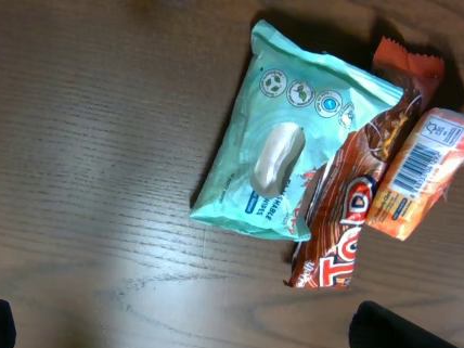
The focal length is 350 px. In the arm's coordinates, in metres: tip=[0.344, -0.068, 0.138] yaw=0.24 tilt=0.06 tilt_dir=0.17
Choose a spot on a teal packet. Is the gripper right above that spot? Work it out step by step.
Teal packet: pixel (310, 98)
Where the gripper would land: (166, 146)
Error right in the image ≈ 0.073 m
Error up in the image ≈ 0.039 m
Image right, in the arm's axes = (cos(yaw), sin(yaw)) = (cos(0.24), sin(0.24)) = (0.971, 0.238)
Image up, in the arm's axes = (-sin(yaw), cos(yaw)) = (-0.238, 0.971)
Move = error right · image right + error up · image up = 0.073 · (0.971, 0.238) + 0.039 · (-0.238, 0.971) = (0.062, 0.055) m
Target = tip + move = (0.344, -0.068) + (0.062, 0.055) = (0.406, -0.013) m
Distance to move = √(0.062² + 0.055²) = 0.083 m
Lined up (within 0.02 m)? 0.083 ≥ 0.02, so no
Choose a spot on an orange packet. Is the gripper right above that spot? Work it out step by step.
Orange packet: pixel (435, 151)
Where the gripper would land: (166, 146)
Error right in the image ≈ 0.154 m
Error up in the image ≈ 0.009 m
Image right, in the arm's axes = (cos(yaw), sin(yaw)) = (cos(0.24), sin(0.24)) = (0.971, 0.238)
Image up, in the arm's axes = (-sin(yaw), cos(yaw)) = (-0.238, 0.971)
Move = error right · image right + error up · image up = 0.154 · (0.971, 0.238) + 0.009 · (-0.238, 0.971) = (0.147, 0.045) m
Target = tip + move = (0.344, -0.068) + (0.147, 0.045) = (0.491, -0.023) m
Distance to move = √(0.147² + 0.045²) = 0.154 m
Lined up (within 0.02 m)? 0.154 ≥ 0.02, so no
